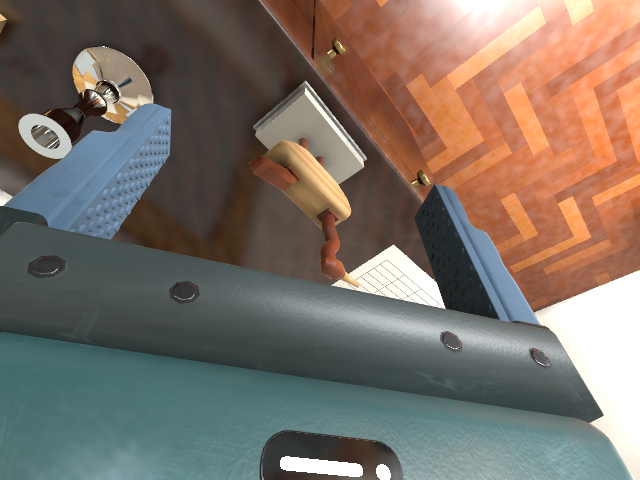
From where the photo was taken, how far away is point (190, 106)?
434 mm

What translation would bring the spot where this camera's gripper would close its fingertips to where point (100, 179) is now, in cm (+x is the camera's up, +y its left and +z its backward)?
(-1.4, 5.2, 5.8)

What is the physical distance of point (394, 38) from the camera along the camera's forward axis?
1.20 meters

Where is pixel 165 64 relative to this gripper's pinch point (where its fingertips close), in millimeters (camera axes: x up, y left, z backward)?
(172, 172, -253)

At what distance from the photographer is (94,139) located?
0.337 ft

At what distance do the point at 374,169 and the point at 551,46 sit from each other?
1.18m

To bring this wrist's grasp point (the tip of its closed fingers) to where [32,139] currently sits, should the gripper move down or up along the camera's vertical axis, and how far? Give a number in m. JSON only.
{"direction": "up", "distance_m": 0.060}

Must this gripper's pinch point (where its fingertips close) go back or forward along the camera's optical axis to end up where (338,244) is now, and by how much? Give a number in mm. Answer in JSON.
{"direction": "forward", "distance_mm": 194}

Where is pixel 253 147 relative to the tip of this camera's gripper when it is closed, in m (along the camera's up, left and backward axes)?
(0.094, 0.083, -0.320)

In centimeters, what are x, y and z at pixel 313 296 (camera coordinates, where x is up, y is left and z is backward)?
(-1.1, 0.1, -6.6)

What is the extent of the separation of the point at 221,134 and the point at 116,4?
0.541 ft

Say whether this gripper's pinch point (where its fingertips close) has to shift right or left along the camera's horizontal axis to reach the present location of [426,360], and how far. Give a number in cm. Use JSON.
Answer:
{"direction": "right", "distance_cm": 2.5}

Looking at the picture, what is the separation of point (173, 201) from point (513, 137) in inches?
55.37

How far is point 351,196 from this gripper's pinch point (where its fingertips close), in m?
0.38

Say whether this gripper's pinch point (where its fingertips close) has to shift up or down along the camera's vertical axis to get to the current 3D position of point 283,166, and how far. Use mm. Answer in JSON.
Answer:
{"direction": "up", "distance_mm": 41}

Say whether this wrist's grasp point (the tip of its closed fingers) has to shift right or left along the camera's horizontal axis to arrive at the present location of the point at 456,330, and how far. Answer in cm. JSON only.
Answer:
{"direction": "right", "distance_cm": 3.3}

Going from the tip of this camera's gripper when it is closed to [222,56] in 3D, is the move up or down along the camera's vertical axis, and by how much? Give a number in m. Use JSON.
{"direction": "up", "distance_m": 0.178}

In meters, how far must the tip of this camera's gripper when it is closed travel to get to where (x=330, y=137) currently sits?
0.30

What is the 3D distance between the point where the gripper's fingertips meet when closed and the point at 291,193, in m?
0.21

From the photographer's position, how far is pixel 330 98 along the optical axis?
1.407 ft
